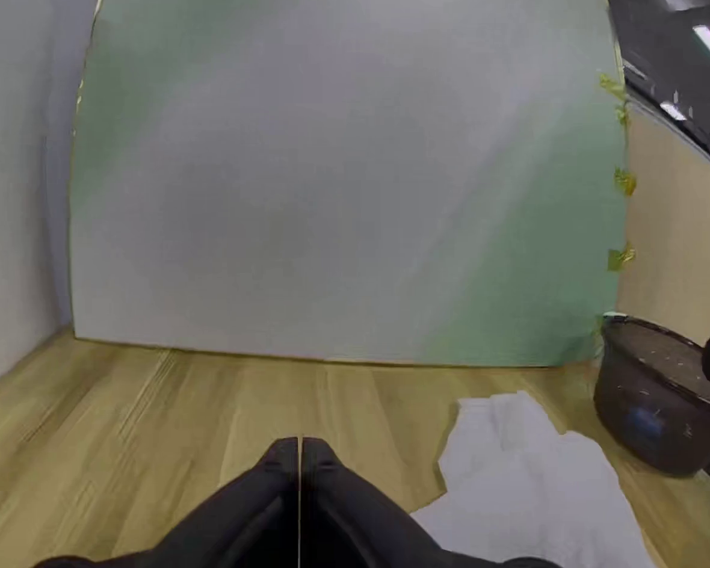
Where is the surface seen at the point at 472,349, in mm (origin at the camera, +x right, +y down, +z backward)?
(227, 122, -628)

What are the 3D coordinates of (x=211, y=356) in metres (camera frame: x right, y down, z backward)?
(-0.238, 0.122, -0.527)

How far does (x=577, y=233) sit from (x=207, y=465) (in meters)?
0.770

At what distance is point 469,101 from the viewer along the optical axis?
21.34 inches

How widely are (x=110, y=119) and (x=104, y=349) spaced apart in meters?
0.399

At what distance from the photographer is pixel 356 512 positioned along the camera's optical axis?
0.227 ft

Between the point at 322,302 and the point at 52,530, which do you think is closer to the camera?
the point at 52,530

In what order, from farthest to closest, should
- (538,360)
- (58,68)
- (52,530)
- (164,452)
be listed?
(538,360) → (58,68) → (164,452) → (52,530)

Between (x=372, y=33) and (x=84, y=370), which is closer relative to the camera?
(x=84, y=370)

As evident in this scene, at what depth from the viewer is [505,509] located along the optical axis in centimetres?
30.9

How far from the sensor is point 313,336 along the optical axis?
0.565 m

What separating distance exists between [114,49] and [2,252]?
0.394 metres

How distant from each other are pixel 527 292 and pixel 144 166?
722 millimetres

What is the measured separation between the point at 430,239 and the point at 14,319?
0.721m

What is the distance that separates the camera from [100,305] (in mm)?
480

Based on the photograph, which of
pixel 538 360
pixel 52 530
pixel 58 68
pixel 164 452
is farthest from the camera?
pixel 538 360

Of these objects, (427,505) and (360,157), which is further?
(360,157)

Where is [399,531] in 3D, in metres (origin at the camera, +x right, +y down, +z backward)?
(0.012, 0.053, -0.062)

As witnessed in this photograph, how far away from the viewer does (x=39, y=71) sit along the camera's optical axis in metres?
0.329

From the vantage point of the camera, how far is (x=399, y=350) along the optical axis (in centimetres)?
59.9

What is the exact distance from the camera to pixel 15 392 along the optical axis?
307 millimetres

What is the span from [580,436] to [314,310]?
485mm

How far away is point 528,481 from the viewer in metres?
0.352
